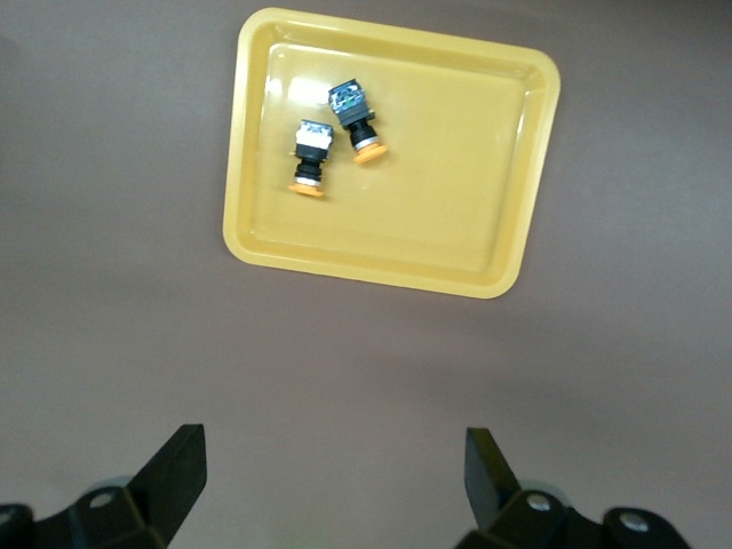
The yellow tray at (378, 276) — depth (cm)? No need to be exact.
roughly 51 centimeters
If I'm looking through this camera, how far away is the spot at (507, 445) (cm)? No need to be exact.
roughly 57 centimeters
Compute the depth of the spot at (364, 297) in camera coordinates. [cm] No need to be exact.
roughly 53 centimeters
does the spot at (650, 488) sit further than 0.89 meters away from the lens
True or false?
false
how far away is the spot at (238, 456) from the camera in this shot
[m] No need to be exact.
roughly 0.58 meters
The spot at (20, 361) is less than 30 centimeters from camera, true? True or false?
false
